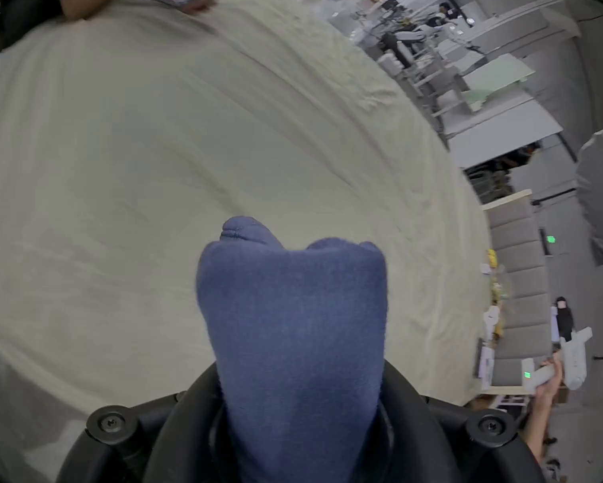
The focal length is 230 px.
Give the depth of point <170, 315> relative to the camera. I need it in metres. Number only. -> 0.189
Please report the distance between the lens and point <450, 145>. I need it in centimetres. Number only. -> 283.8
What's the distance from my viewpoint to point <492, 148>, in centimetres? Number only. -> 207.8
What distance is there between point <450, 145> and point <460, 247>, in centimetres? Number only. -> 316.3
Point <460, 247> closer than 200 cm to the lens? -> yep
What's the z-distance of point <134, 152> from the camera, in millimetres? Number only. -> 195
